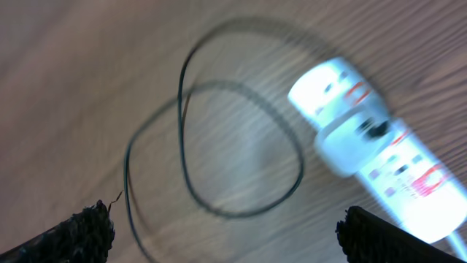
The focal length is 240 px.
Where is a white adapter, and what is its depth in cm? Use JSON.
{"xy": [368, 147], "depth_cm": 21.1}
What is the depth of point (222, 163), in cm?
30.6
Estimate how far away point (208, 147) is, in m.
0.31
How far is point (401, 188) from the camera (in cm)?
23.3
